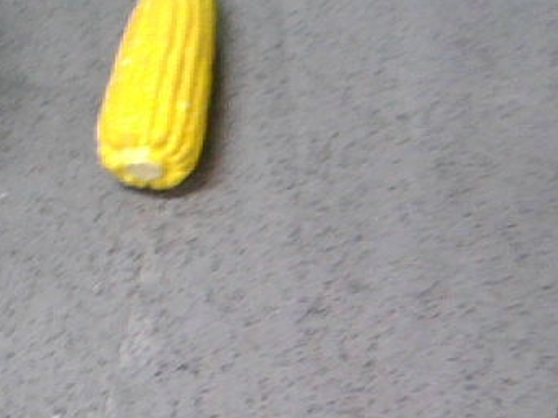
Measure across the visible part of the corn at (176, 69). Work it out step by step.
True size ≈ 4.8 cm
Edges: (116, 61), (211, 74)
Size in pixels = sqrt((211 - 116)^2 + (74 - 61)^2) = 96 px
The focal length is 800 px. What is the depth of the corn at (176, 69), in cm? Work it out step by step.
Depth = focal length * true size / size in pixels = 800 * 4.8 / 96 = 40.0 cm
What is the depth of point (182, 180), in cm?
40.9
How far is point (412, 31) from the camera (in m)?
0.47
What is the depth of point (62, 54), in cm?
47.2
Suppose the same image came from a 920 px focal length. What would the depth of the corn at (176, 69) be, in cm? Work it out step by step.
Depth = focal length * true size / size in pixels = 920 * 4.8 / 96 = 46.0 cm
